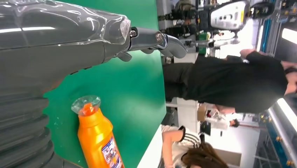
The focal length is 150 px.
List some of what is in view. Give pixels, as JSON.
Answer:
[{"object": "cap", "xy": [86, 104]}]

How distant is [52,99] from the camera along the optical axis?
12.10 inches
